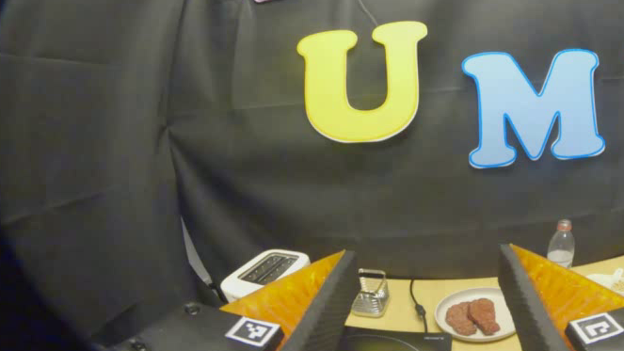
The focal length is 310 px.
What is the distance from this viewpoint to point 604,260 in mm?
533

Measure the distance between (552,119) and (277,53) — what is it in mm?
776

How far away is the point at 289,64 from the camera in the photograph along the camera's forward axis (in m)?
0.790

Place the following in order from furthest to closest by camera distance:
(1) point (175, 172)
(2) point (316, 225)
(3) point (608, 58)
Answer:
(1) point (175, 172), (2) point (316, 225), (3) point (608, 58)

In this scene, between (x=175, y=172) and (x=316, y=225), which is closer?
(x=316, y=225)

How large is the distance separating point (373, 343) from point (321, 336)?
1.687ft

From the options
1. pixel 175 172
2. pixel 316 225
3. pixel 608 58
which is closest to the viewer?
pixel 608 58

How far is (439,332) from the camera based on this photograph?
491 mm

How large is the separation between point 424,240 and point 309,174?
0.369m

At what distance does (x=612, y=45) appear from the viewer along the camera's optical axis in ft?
1.310

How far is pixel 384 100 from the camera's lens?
2.371ft

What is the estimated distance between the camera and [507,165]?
61.6 centimetres

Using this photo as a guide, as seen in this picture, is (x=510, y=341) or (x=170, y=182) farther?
(x=170, y=182)

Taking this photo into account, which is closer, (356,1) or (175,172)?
(356,1)

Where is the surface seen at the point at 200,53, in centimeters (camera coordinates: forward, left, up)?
(93.2, 42.3, 43.7)

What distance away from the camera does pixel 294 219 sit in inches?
35.39

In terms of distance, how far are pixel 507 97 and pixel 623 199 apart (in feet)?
1.568

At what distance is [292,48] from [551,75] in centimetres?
69.8

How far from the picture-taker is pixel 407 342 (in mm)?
487

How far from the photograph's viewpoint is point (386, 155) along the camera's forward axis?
0.734 meters

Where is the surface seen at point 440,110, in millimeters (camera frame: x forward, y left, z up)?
(650, -304, 173)

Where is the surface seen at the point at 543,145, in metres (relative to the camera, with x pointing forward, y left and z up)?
(0.559, -0.543, 0.062)

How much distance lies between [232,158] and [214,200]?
0.661 ft
